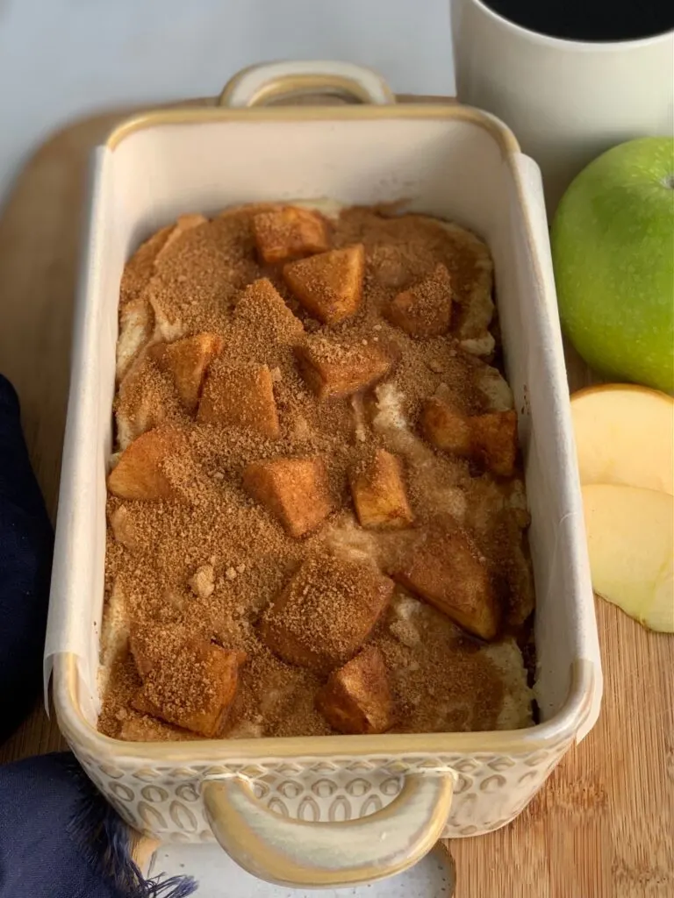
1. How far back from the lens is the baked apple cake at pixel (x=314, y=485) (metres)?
Close to 0.453 metres.
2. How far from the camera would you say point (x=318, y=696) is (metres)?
It's 0.422 metres away.
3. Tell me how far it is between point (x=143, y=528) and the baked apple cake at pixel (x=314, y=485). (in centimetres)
That's roughly 5.2 centimetres.
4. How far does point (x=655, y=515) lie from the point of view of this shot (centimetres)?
Depth: 48.0 centimetres.
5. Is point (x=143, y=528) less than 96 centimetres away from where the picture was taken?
Yes.
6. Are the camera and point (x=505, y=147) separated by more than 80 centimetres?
No.
